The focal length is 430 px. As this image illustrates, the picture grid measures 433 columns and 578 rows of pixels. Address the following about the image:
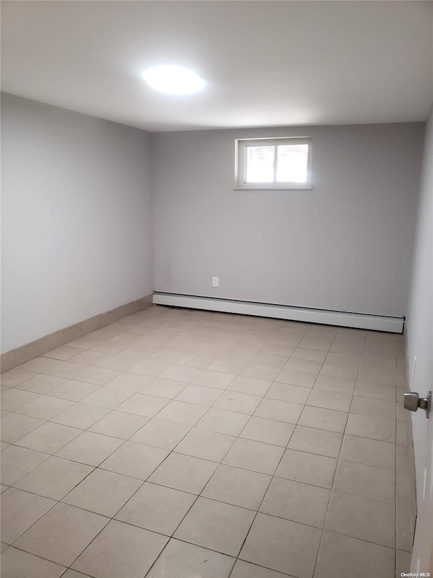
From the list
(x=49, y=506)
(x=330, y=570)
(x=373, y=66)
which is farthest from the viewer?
(x=373, y=66)

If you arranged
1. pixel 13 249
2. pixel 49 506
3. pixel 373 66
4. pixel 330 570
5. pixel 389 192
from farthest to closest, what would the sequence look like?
pixel 389 192, pixel 13 249, pixel 373 66, pixel 49 506, pixel 330 570

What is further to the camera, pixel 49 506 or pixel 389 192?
pixel 389 192

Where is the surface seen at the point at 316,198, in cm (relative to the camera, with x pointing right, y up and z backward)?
(107, 97, -466)

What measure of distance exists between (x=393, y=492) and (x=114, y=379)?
81.9 inches

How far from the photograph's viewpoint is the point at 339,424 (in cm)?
274

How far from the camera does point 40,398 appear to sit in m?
3.02

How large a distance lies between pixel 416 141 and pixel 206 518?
12.7 ft

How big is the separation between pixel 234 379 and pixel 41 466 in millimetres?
1547

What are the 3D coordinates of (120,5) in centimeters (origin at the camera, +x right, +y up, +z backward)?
(-36, 108, -165)

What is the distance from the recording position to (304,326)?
4.79 meters

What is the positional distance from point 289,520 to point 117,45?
2352 mm

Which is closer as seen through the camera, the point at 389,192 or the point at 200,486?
the point at 200,486

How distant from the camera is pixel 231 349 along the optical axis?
406 cm

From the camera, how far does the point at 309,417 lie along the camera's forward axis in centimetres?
283

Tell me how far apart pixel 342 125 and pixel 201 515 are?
3.89m

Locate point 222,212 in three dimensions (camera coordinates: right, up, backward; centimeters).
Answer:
(8, 89, -507)

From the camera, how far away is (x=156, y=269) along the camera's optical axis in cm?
555

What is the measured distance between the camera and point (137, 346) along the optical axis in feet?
13.4

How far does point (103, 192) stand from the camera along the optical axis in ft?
14.7

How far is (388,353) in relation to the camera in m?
3.98

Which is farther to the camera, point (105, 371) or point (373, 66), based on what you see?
point (105, 371)

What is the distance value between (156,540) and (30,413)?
4.62 feet
